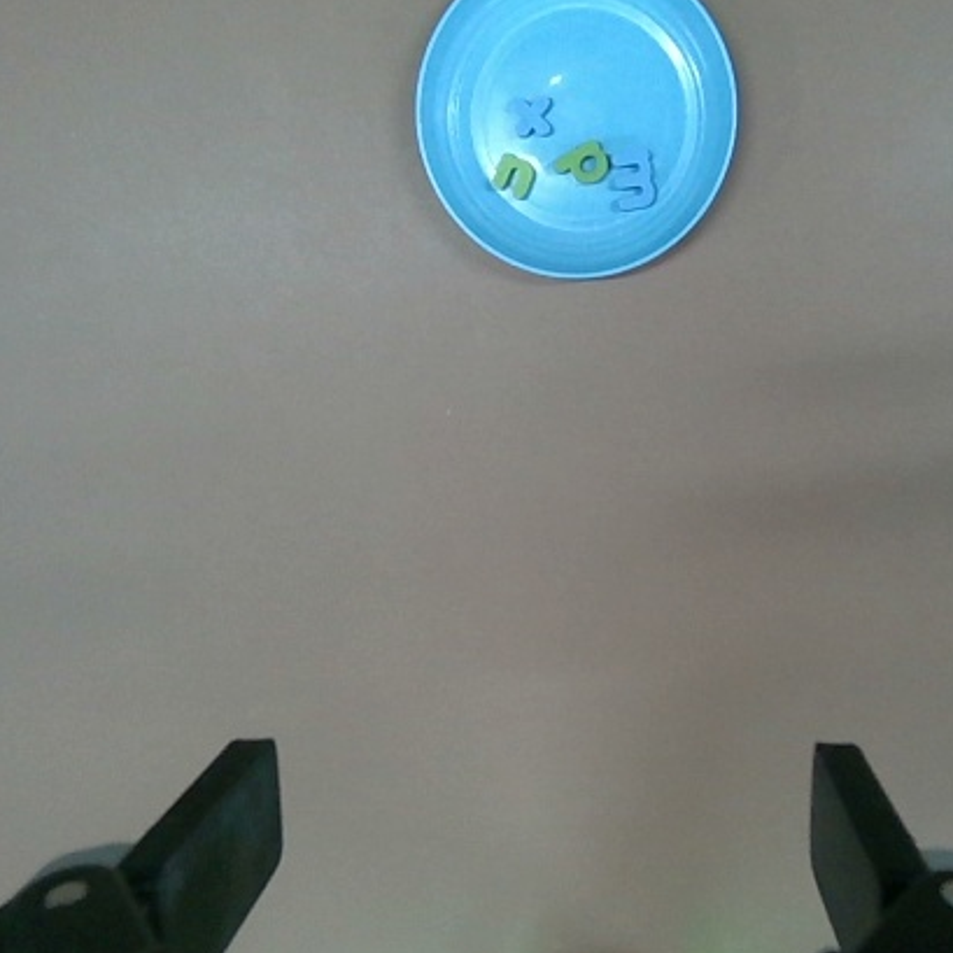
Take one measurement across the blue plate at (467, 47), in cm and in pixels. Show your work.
Real span ≈ 20.0 cm
Opposite edges: (415, 110), (737, 110)
Apparent span = 737 - 415 = 322 px
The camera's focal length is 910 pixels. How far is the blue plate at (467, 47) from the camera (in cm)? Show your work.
Depth = focal length · real span / apparent span = 910 · 20.0 / 322 = 56.5 cm
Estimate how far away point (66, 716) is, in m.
0.663
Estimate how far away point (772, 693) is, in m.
0.655
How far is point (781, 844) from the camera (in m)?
0.678
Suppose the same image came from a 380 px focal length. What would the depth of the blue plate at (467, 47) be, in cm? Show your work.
Depth = focal length · real span / apparent span = 380 · 20.0 / 322 = 23.6 cm
